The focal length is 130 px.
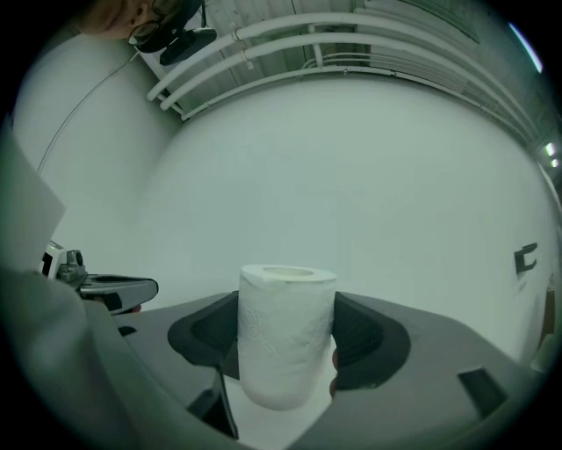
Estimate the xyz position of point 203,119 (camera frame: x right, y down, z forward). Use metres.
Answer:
(-0.723, -0.963, 0.906)

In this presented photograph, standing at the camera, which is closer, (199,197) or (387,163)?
(387,163)

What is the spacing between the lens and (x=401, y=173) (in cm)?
31.0

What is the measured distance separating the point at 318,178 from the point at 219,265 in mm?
386

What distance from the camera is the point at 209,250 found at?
0.383 meters

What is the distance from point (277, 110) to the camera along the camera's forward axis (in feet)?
1.966

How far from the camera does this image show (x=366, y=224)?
295 millimetres

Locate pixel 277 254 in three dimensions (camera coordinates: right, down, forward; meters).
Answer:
(-0.014, 0.073, 0.325)

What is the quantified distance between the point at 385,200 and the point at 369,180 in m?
0.074

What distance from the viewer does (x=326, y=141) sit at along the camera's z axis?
42.1 centimetres

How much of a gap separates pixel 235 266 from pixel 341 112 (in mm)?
771

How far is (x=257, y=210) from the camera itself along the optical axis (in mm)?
386

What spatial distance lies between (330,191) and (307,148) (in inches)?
7.99

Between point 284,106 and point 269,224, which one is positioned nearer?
point 269,224

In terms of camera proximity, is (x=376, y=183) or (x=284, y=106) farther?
(x=284, y=106)

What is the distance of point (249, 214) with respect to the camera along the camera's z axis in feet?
1.275

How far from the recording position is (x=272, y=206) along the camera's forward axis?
37.7cm
